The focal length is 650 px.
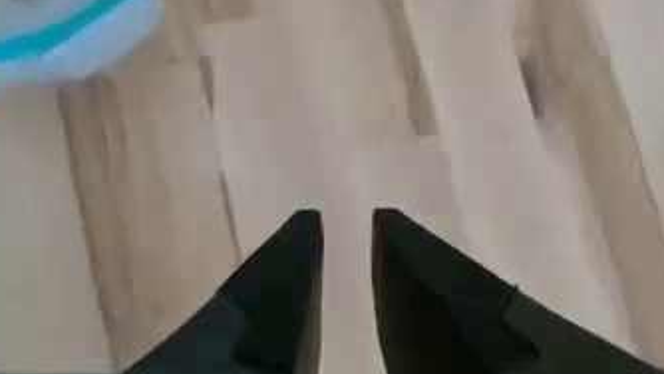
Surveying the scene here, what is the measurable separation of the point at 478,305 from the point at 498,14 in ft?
0.754

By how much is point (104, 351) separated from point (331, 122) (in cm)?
12.4

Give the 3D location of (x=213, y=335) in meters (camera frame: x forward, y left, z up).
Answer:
(0.065, 0.012, -0.015)

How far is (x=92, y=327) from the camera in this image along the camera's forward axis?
0.794 feet

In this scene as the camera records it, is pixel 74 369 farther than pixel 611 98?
No

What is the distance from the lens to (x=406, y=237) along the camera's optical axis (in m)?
0.094

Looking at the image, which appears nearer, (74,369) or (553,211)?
(74,369)

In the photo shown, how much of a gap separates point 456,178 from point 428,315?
0.649 feet

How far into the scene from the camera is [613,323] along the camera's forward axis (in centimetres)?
27.9

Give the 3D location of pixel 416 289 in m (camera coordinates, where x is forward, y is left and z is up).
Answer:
(0.081, -0.010, -0.012)

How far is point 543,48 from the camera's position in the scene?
0.924ft

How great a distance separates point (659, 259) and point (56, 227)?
24.7cm

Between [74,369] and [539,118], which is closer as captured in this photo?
[74,369]

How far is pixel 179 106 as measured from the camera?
9.92 inches

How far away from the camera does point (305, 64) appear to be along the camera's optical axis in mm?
262

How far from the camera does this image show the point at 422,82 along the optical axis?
0.271 metres

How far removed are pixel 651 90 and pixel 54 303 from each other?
0.865ft

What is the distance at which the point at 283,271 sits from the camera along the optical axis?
8.1 cm

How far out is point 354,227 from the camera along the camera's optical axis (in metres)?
0.262

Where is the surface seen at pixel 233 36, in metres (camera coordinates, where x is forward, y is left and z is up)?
(0.257, 0.040, 0.061)
